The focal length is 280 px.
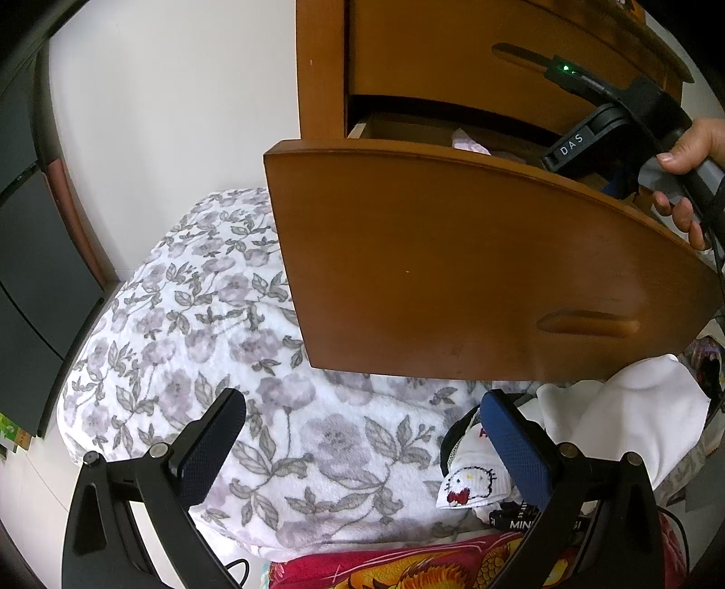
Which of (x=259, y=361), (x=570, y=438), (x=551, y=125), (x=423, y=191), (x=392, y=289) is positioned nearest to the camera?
(x=423, y=191)

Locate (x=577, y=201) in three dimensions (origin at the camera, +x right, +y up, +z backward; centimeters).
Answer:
(8.5, 4.3, -7.9)

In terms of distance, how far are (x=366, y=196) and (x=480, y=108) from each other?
0.734 feet

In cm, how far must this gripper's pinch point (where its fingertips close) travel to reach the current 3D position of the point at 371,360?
4.6

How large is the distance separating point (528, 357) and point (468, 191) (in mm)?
126

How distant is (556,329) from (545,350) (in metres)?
0.022

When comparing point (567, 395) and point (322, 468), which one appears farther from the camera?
point (322, 468)

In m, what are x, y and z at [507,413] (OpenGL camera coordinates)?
(0.052, -0.037, -0.085)

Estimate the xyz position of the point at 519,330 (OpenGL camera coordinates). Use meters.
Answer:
(0.089, -0.011, -0.140)

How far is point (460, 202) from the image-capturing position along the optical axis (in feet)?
0.297

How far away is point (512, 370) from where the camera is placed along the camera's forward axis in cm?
17.2

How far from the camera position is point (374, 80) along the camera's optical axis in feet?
0.644

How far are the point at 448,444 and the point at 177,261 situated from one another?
1.813 ft

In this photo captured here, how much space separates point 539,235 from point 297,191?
0.097 meters

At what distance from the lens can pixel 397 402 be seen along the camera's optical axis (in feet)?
0.969

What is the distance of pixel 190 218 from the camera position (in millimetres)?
572

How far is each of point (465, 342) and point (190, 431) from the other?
0.465 feet

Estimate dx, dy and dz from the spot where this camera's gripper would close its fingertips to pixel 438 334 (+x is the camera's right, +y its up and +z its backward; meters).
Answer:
(0.042, 0.022, -0.018)

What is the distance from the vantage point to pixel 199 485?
0.061 m

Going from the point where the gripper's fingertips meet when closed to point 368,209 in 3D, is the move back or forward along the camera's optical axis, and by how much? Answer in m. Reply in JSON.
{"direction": "back", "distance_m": 0.033}

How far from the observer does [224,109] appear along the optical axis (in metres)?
0.511

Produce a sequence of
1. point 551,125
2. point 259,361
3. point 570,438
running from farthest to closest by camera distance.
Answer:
point 259,361 → point 551,125 → point 570,438

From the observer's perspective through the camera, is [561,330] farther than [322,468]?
No

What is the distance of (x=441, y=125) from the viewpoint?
11.92 inches

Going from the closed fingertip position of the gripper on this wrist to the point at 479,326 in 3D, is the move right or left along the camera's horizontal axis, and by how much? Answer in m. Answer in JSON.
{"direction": "right", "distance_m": 0.063}

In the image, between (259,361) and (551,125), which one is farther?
(259,361)

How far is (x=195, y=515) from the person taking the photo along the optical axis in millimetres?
194
